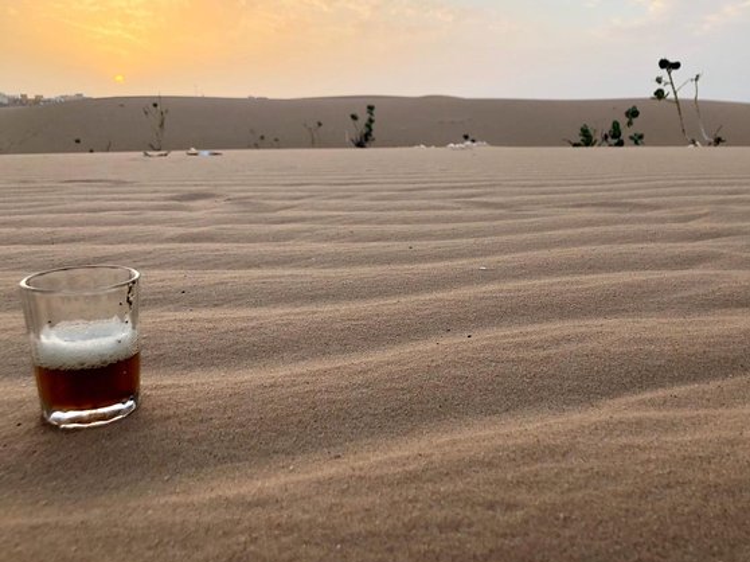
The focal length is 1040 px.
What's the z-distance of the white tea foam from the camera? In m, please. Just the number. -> 0.470
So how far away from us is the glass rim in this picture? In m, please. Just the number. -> 0.470
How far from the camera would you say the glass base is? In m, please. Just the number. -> 0.481
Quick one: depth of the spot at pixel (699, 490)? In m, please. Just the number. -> 0.429
